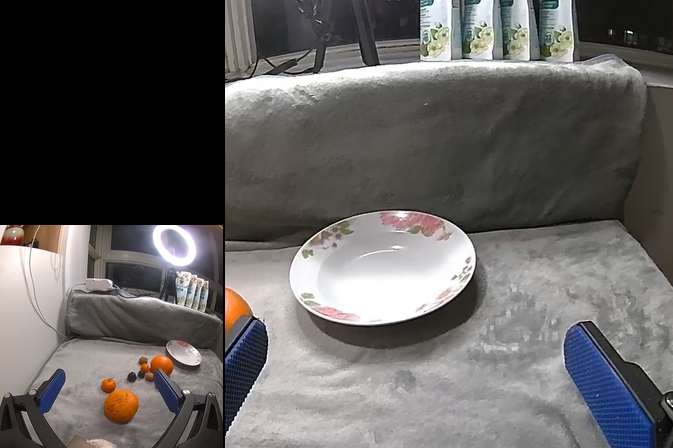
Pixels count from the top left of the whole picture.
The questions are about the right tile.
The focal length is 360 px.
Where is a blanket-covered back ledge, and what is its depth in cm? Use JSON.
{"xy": [352, 143], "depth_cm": 36.5}
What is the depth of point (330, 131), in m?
0.356
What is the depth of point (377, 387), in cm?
24.6
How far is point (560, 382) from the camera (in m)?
0.227
